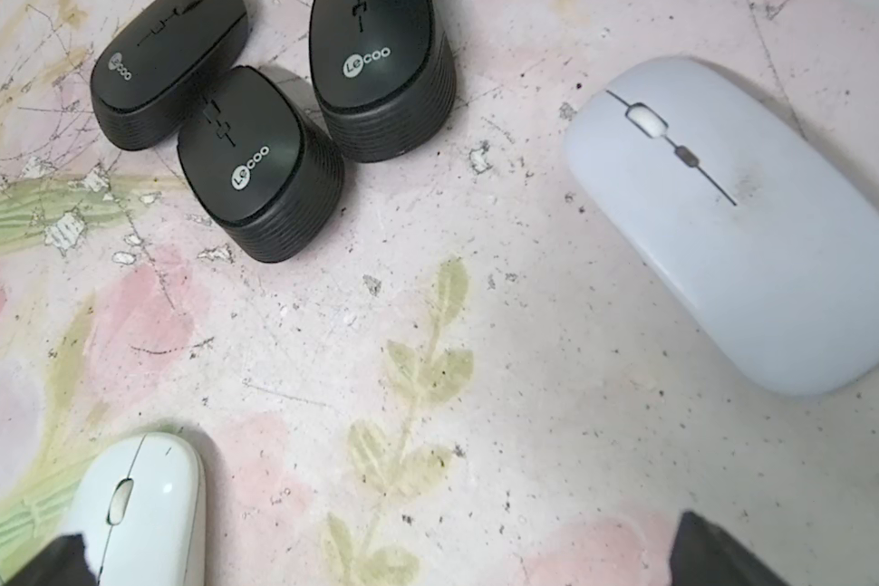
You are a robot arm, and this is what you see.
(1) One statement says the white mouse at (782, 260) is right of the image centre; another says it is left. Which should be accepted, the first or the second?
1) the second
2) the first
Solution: 2
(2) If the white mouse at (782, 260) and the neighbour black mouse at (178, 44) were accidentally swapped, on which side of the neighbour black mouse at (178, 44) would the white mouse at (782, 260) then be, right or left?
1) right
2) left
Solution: 2
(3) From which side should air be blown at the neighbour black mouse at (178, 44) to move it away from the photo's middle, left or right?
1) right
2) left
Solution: 1
